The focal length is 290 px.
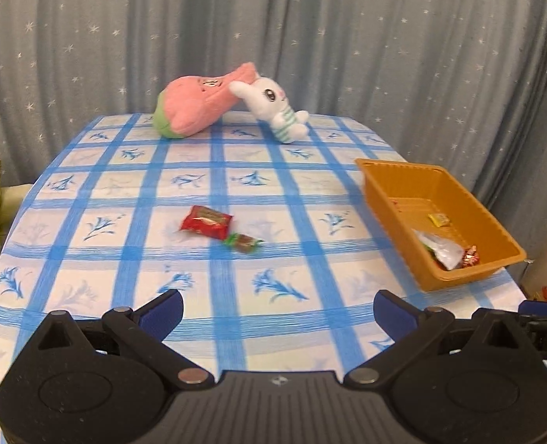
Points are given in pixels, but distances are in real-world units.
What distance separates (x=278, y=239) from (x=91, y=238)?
10.35 inches

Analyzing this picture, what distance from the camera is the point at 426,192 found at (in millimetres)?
525

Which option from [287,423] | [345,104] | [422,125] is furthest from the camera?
[422,125]

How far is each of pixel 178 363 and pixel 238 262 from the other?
0.292 m

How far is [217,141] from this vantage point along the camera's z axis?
610 millimetres

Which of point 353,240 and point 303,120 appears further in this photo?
point 303,120

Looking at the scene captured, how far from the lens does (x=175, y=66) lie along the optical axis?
73.3 centimetres

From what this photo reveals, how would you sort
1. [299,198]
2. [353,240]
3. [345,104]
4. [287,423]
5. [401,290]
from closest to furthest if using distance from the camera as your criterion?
[287,423] → [401,290] → [353,240] → [299,198] → [345,104]

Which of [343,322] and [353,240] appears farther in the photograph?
[353,240]

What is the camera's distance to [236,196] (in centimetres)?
45.9

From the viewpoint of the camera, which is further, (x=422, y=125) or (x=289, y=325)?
(x=422, y=125)

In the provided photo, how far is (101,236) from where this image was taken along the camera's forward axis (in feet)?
1.158

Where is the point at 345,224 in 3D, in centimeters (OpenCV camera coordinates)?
(11.0, 0.4, 44.0)

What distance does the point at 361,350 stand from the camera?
0.276 metres

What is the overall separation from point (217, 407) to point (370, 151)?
0.699 metres

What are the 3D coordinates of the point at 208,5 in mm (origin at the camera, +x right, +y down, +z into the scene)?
(-192, -630, 661)

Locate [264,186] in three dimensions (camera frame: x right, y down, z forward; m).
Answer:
(-0.016, -0.059, 0.488)

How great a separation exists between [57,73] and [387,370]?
99.5 centimetres

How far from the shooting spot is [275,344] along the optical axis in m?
0.275

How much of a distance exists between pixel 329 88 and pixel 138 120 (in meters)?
0.588

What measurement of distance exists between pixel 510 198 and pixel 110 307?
1507 mm

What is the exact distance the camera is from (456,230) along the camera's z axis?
460mm

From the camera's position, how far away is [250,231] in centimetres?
40.3
